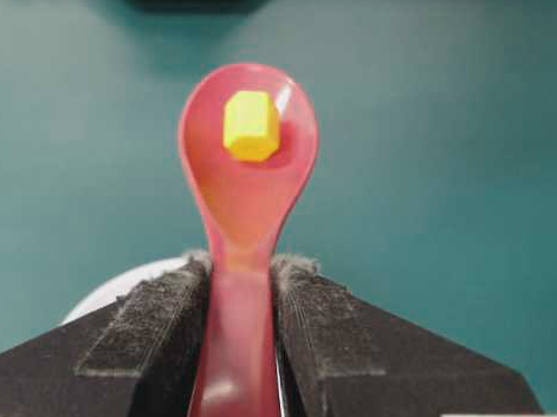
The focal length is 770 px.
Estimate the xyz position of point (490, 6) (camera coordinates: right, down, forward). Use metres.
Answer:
(0.176, -0.168, 0.654)

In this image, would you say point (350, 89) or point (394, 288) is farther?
point (350, 89)

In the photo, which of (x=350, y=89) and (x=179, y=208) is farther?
(x=350, y=89)

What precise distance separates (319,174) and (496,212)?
120mm

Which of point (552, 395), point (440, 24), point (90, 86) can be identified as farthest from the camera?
point (440, 24)

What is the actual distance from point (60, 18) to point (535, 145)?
0.375 meters

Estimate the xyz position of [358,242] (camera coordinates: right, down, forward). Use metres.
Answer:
(0.052, 0.022, 0.497)

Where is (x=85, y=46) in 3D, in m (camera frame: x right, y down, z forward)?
(-0.148, -0.124, 0.592)

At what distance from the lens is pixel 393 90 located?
1.916ft

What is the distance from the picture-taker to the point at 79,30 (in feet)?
1.980

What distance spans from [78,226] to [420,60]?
0.964 feet

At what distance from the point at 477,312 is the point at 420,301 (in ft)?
0.113

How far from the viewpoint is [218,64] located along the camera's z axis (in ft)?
1.934

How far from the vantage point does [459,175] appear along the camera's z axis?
1.761ft

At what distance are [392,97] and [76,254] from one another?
26.0 centimetres

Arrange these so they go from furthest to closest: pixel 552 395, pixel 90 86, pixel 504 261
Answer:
pixel 90 86 → pixel 504 261 → pixel 552 395

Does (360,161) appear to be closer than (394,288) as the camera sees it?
No

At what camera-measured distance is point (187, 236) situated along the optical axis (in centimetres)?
48.9

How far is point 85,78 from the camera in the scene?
571mm

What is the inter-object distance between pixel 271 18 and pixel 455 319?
11.64 inches

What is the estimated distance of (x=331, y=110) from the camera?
56.7cm

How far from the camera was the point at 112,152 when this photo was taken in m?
0.528

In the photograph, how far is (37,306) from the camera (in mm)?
452
